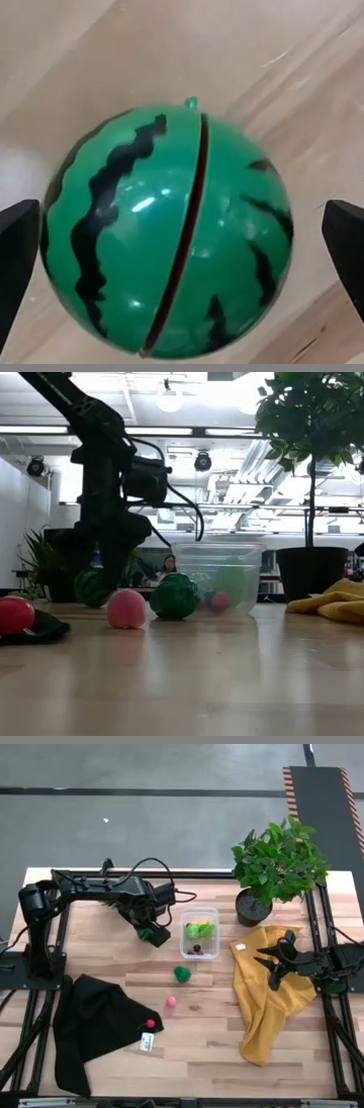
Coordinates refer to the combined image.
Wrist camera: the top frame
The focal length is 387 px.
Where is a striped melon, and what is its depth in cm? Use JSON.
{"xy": [168, 232], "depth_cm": 8.4}
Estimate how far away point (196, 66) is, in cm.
11.6
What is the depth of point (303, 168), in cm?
13.3
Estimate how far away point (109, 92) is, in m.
0.116
